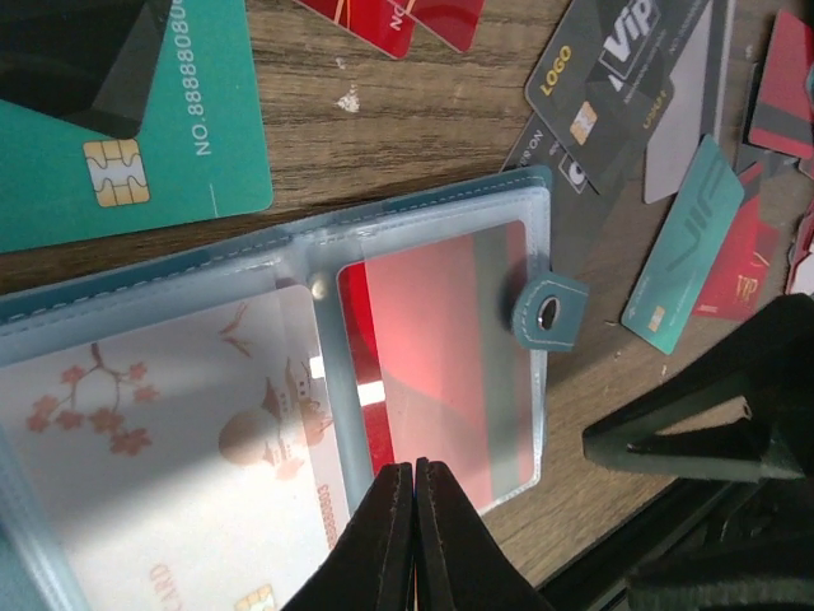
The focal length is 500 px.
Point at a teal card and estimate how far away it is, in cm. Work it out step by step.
Location: (710, 196)
Edges: (645, 339), (726, 161)
Apparent size = sqrt((726 - 645)^2 + (339 - 161)^2) = 196 px
Real size ≈ 8.6 cm
Depth = focal length * real size / apparent size = 500 * 8.6 / 196 = 21.9 cm
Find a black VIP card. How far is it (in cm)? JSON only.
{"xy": [600, 88], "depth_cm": 15.6}
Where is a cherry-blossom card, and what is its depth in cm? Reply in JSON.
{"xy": [173, 444], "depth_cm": 9.3}
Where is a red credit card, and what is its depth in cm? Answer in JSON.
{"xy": [377, 22], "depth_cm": 10.6}
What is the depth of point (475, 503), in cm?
15.2
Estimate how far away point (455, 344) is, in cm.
13.0
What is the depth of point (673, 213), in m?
0.203
